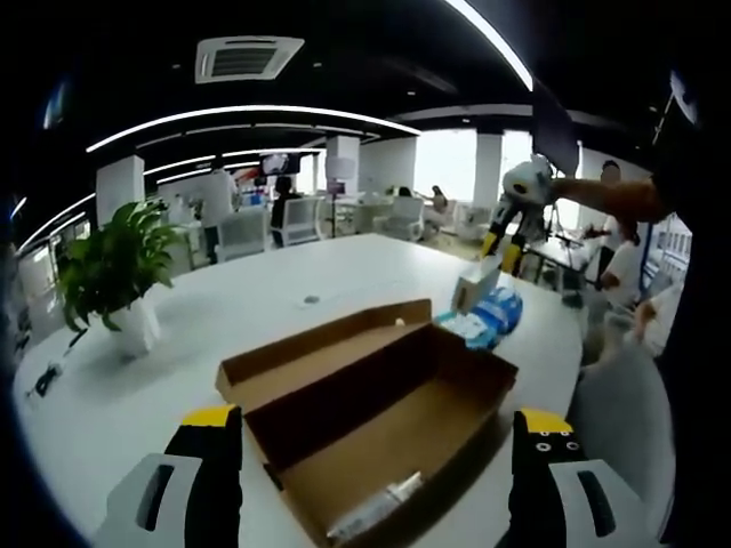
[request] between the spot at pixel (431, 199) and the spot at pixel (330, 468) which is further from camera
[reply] The spot at pixel (431, 199)
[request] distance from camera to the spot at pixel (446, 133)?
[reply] 3991 mm
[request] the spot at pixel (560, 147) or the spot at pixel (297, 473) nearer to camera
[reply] The spot at pixel (297, 473)
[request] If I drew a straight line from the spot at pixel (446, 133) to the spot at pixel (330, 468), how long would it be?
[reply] 5466 mm
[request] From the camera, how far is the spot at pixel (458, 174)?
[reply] 4186 mm
